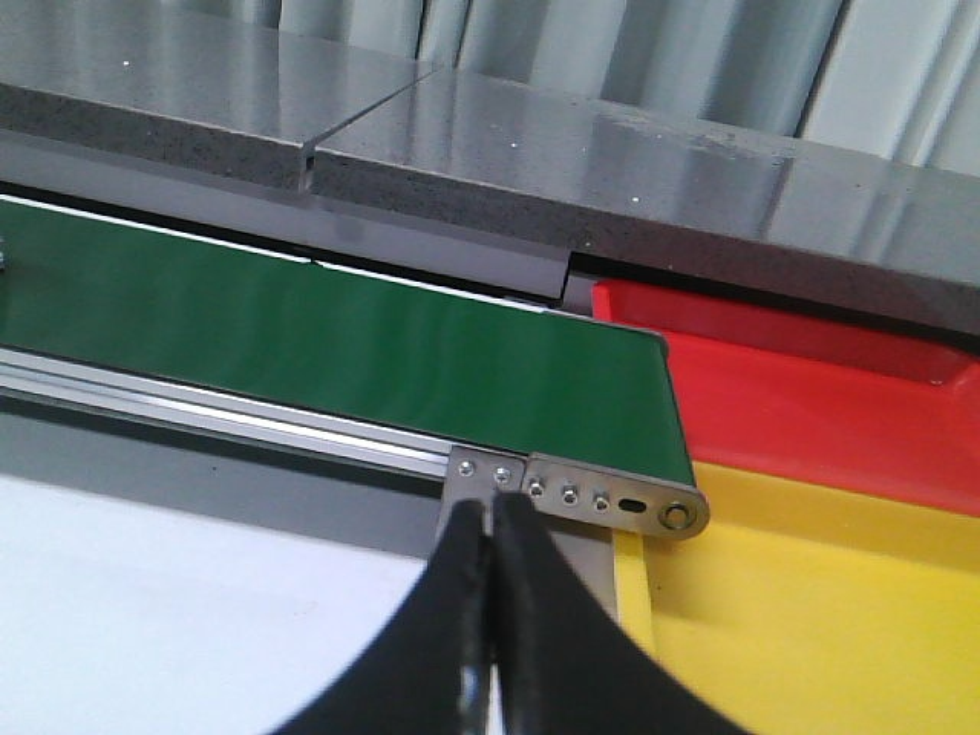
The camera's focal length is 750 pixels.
<question>If the image were cropped to keep only x >= width / 2, would the green conveyor belt located at (111, 294) be cut out?</question>
<answer>yes</answer>
<question>If the robot grabbed at the view's centre and missed the yellow tray located at (821, 608), on which side of the yellow tray located at (821, 608) did that attempt land, left or right?</question>
<answer>left</answer>
<question>As the wrist camera sees it, which direction, left or right, brings the gripper toward contact with the green conveyor belt located at (111, 294)?</question>
<answer>left</answer>
